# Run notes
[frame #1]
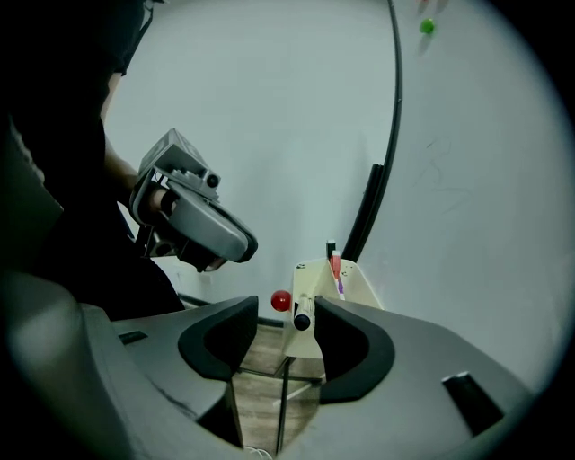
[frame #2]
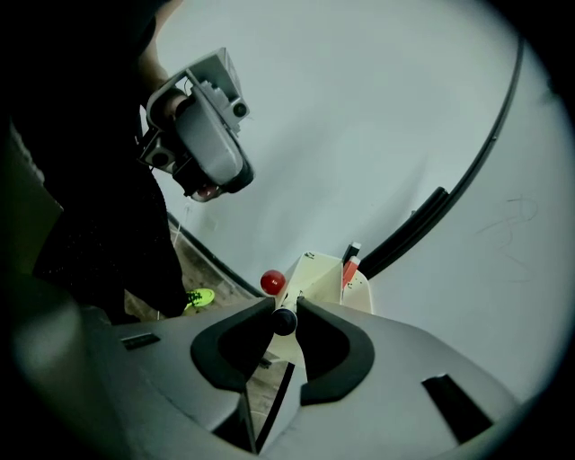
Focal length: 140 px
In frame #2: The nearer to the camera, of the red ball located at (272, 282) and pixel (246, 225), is the red ball located at (272, 282).
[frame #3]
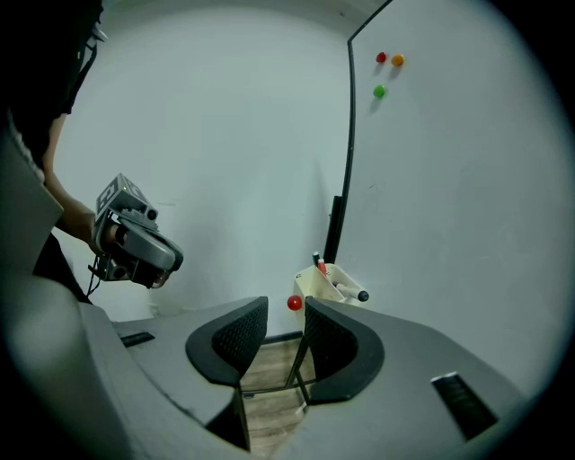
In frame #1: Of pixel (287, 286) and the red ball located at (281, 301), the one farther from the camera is pixel (287, 286).
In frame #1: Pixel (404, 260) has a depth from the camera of 0.113 meters.
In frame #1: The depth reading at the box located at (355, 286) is 0.191 meters.
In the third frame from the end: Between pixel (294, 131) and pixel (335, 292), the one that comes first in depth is pixel (335, 292).
